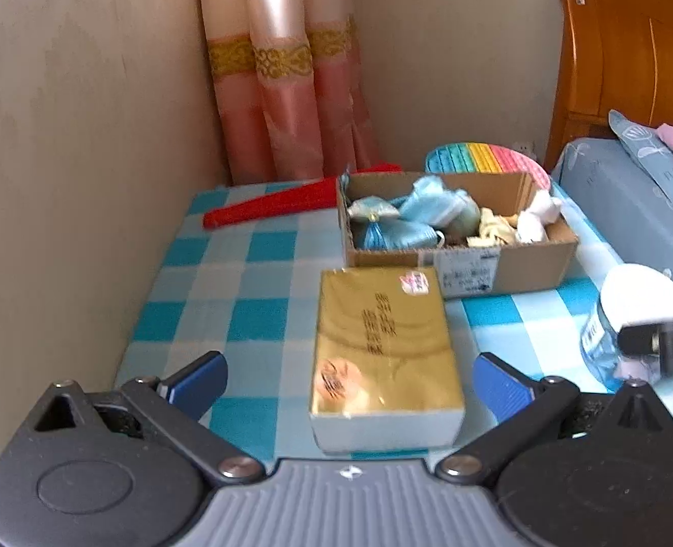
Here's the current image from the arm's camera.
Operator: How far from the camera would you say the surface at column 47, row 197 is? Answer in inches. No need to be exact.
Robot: 9 in
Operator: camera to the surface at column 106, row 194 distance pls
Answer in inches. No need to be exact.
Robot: 12 in
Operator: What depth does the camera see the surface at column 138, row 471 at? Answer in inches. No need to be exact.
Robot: 2 in
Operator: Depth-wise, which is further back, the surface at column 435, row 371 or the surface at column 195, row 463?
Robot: the surface at column 435, row 371
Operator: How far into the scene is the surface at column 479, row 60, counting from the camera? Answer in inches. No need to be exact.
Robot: 39 in
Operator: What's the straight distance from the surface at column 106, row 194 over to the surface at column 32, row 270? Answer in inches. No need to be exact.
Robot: 5 in
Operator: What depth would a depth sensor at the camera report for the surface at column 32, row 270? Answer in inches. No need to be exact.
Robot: 8 in
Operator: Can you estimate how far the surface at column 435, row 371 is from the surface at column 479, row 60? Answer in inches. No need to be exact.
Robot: 44 in
